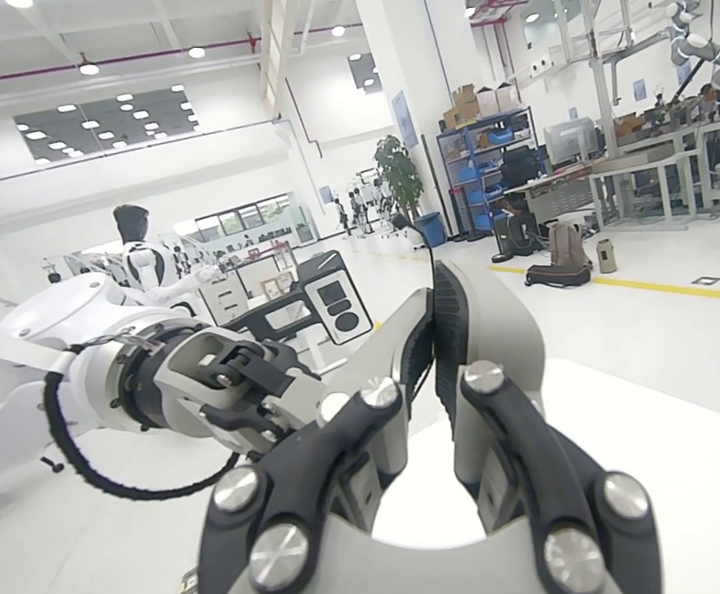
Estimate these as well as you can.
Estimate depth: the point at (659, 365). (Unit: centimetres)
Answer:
It's roughly 158.4 cm from the lens.
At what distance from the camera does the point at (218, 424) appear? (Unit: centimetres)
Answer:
Roughly 19.3 cm.
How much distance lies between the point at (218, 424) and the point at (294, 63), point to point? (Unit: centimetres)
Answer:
Estimated: 806.2 cm.
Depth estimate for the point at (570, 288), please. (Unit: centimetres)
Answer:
Its depth is about 268.2 cm.
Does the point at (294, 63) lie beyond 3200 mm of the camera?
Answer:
Yes.
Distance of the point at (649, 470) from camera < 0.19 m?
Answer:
No.
